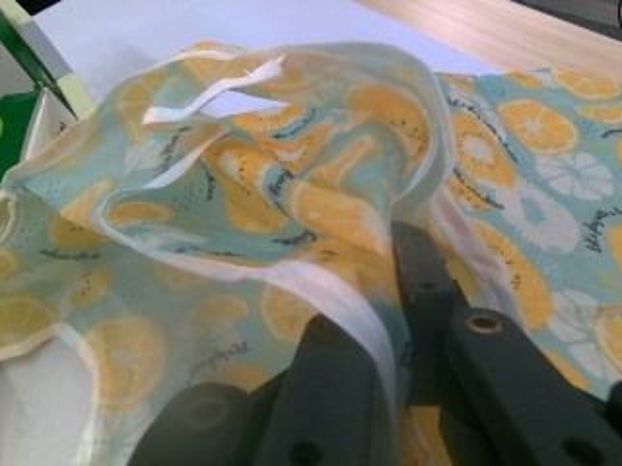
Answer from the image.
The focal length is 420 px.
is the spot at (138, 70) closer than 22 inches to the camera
yes
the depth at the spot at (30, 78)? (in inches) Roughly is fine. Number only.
11
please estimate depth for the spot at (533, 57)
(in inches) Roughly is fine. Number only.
12
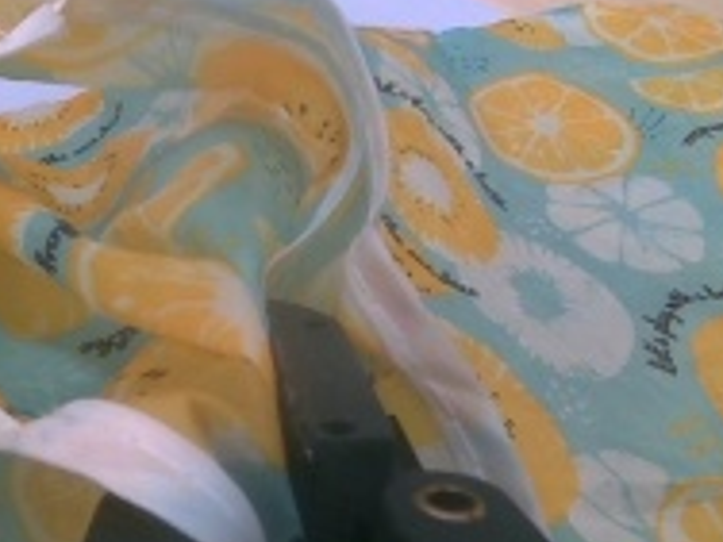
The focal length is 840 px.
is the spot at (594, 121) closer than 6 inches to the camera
no
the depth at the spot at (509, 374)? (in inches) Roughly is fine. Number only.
9
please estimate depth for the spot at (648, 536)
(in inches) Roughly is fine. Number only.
8
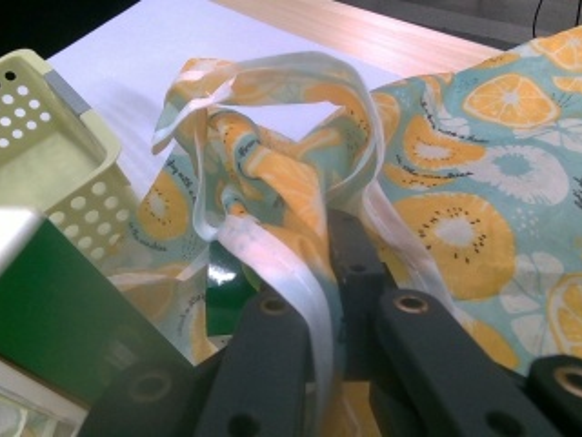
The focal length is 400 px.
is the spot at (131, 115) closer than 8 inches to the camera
no
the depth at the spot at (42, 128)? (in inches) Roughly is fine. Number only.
15
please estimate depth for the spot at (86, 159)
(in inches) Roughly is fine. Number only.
15
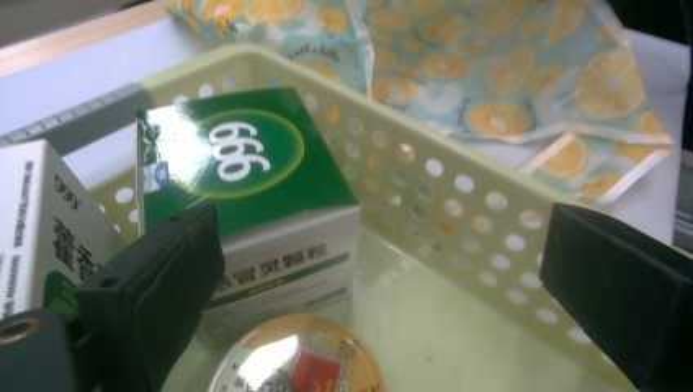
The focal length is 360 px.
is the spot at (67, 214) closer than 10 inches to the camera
yes
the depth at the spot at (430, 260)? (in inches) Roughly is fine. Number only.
8
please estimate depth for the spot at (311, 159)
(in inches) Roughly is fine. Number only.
6
